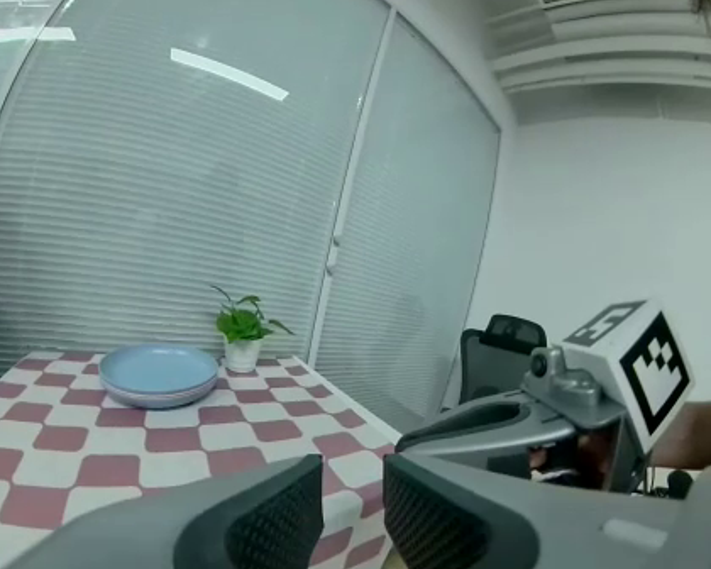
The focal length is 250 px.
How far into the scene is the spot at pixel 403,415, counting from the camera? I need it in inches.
It's roughly 52.4 in from the lens.
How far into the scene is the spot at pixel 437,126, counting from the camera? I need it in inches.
It's roughly 48.3 in from the lens.
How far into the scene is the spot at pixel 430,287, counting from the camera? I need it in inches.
It's roughly 52.0 in from the lens.
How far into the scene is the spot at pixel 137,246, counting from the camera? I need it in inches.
It's roughly 22.5 in from the lens.
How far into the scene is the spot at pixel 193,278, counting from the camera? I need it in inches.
It's roughly 26.4 in from the lens.
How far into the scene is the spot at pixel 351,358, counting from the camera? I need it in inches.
It's roughly 40.9 in from the lens.
